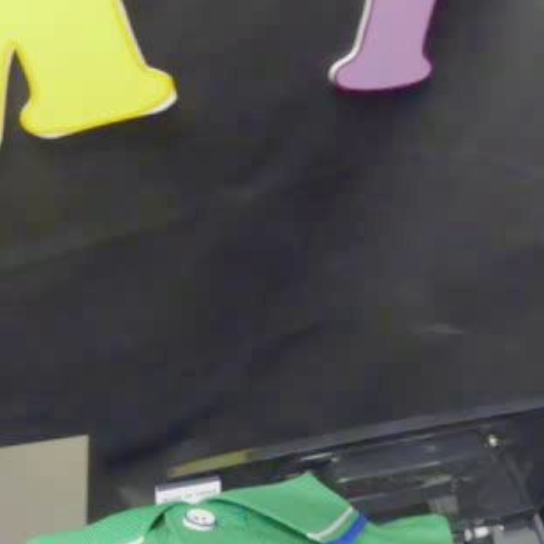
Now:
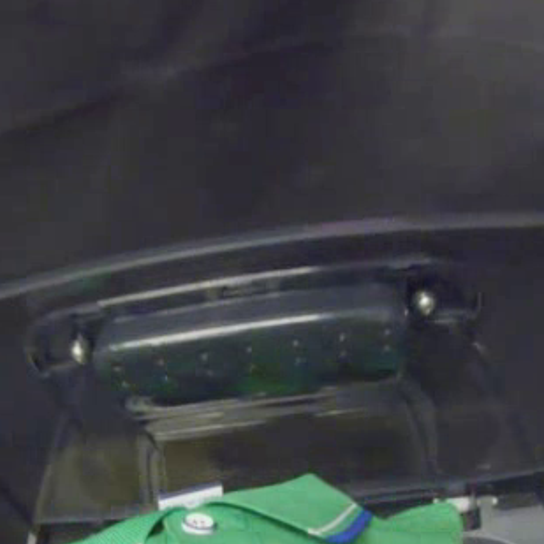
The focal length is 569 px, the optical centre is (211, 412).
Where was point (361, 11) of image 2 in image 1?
[402, 134]
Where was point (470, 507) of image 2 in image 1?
[487, 534]
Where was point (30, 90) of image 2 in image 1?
[138, 205]
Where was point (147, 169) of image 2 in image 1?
[219, 269]
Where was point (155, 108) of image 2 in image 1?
[235, 222]
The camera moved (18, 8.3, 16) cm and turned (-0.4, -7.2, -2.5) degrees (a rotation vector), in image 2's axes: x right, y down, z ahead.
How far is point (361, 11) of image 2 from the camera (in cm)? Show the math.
In image 1: (402, 134)
Lens distortion: too large to triangulate
Depth by eye ~ 40.1 cm
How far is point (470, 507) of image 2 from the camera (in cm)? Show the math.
In image 1: (487, 534)
Lens distortion: too large to triangulate
Depth by eye ~ 31.6 cm
